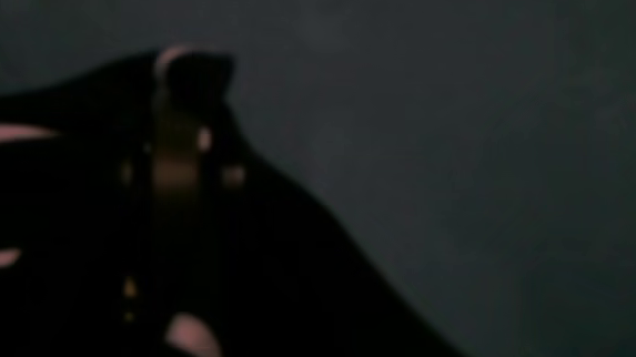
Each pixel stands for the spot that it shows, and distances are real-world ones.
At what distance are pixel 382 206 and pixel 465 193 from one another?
24 millimetres

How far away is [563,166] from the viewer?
0.601 feet

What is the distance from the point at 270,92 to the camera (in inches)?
6.41

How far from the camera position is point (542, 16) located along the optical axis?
192 millimetres

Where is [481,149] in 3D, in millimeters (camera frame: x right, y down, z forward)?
(42, -8, 177)

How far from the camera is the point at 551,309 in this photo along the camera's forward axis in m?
0.173

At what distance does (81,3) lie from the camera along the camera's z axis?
152mm

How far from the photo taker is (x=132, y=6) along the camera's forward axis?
156 mm

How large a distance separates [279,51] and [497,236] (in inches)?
2.98

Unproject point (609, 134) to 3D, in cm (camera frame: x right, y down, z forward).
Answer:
(7.9, -1.2, 19.0)

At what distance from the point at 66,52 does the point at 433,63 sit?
10.0cm

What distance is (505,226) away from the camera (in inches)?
6.87

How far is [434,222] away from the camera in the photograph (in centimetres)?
16.9

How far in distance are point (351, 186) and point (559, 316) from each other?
0.064 metres

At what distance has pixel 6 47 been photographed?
5.42 inches

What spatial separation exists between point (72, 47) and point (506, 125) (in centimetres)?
11.9

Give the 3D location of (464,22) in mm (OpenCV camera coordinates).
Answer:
(40, -44, 184)
